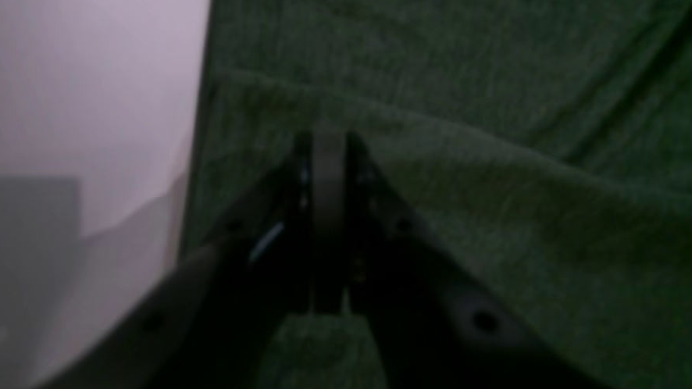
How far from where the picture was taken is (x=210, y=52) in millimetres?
134

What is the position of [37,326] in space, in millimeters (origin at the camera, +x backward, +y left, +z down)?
(-139, 104, 45)

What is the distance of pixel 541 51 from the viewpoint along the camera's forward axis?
16.8cm

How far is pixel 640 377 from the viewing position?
0.709 feet

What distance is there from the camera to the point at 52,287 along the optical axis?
0.137 metres

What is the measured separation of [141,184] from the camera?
0.137 meters

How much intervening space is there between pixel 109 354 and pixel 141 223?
0.092 metres

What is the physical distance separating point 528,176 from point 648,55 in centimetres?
7.6

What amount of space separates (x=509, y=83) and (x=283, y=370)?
0.463 feet

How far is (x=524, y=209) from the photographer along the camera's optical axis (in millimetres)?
175

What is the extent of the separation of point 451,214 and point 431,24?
0.072 meters

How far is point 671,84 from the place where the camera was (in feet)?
0.611

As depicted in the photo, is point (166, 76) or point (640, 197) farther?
point (640, 197)

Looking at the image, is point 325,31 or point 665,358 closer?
point 325,31

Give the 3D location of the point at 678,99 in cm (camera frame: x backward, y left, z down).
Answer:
(-18.8, -14.3, -4.1)

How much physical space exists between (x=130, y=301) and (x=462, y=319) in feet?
0.405

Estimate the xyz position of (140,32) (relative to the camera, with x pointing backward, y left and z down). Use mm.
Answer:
(-128, 64, -51)

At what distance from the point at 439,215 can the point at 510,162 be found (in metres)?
0.034

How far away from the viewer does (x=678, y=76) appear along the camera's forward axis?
186 mm

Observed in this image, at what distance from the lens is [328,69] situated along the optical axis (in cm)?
14.7

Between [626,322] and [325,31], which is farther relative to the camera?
[626,322]
